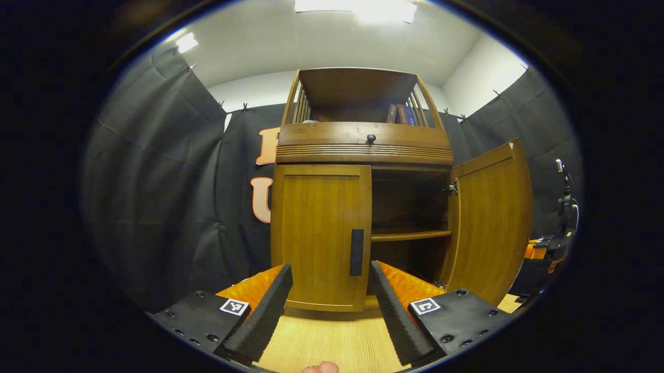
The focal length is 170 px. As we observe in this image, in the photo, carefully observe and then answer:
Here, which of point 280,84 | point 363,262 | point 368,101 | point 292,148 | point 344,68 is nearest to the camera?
point 363,262

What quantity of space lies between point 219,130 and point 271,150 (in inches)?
20.80

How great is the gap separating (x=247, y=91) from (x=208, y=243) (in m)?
2.411

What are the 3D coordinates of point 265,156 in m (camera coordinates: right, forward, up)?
(-0.438, 1.033, 0.226)

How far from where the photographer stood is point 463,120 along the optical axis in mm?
989

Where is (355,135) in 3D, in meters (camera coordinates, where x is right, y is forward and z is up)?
(0.071, 0.483, 0.177)

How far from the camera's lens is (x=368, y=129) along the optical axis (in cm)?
48.7

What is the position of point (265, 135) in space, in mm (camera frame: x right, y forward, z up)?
(-471, 1071, 415)

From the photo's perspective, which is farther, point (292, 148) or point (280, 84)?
point (280, 84)

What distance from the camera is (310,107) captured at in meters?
0.915

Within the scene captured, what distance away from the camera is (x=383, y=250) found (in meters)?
0.760

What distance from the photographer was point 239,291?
0.080m

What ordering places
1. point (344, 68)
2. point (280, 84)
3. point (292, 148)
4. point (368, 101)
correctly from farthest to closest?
point (280, 84)
point (368, 101)
point (344, 68)
point (292, 148)

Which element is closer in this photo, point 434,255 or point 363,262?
point 363,262

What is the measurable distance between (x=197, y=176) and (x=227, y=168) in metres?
0.253

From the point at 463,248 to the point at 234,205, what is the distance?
1234 mm

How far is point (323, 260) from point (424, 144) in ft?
1.626

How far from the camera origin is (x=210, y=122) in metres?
0.889

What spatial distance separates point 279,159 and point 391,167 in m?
0.332

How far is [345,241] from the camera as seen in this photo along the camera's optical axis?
16.67 inches

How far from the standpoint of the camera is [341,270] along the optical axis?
0.409 m

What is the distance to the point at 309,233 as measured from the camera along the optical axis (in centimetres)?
43.2

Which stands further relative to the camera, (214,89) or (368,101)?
(214,89)
